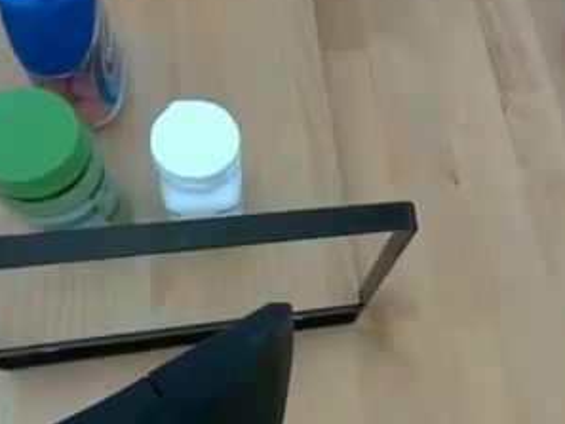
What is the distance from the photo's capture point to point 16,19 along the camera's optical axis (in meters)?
0.30

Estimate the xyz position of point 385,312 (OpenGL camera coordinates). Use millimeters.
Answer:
(67, -65, -391)

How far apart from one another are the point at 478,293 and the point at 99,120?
0.26m

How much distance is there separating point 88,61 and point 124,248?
0.476 ft

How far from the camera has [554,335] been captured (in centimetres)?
38.8

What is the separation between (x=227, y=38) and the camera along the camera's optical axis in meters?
0.41

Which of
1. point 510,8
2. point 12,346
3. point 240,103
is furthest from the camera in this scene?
point 510,8

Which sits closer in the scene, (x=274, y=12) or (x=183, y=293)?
(x=183, y=293)

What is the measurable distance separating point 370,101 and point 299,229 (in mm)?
252

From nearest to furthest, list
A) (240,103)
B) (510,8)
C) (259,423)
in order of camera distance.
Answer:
(259,423)
(240,103)
(510,8)

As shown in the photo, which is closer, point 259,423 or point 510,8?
point 259,423

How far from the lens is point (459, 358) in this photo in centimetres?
38.1

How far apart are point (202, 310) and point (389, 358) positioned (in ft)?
0.40

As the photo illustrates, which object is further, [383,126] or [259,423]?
[383,126]

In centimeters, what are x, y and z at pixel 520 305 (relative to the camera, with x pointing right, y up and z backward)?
(16.0, -6.3, -39.5)

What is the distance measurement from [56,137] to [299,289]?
0.15m

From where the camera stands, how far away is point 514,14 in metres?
0.49

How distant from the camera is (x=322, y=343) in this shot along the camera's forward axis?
1.257ft

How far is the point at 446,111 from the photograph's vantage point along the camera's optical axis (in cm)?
44.9

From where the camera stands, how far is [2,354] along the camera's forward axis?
1.100ft

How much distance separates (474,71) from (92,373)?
0.34 m

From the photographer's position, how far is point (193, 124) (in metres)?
0.29

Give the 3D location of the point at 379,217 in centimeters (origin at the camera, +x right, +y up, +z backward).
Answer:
(3.6, -0.2, -22.2)
